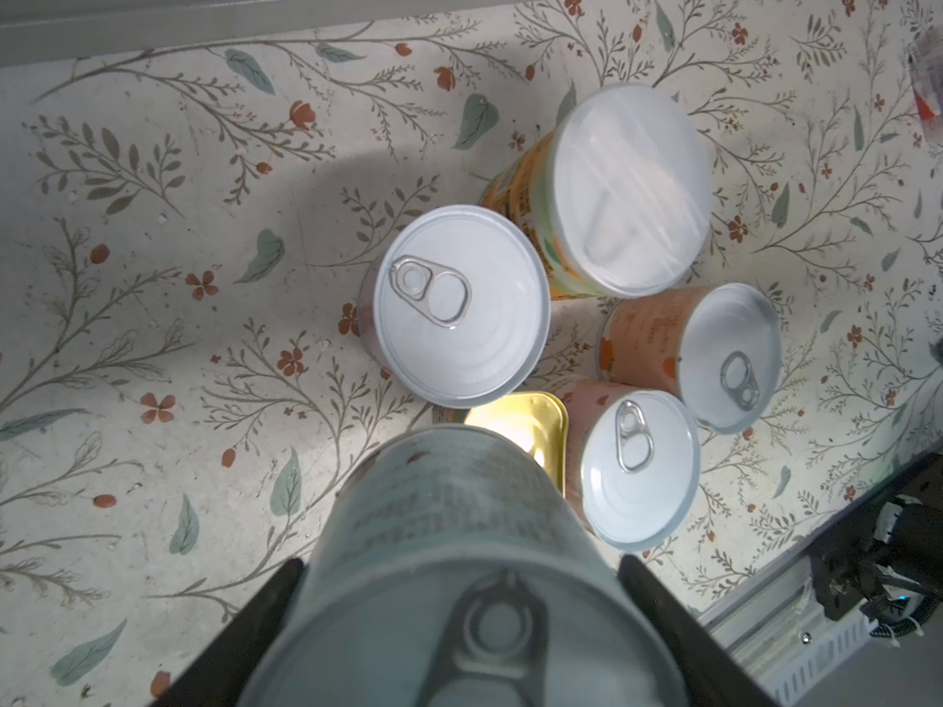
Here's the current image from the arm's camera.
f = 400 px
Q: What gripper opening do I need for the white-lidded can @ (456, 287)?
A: 75 millimetres
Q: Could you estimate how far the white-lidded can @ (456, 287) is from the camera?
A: 159 millimetres
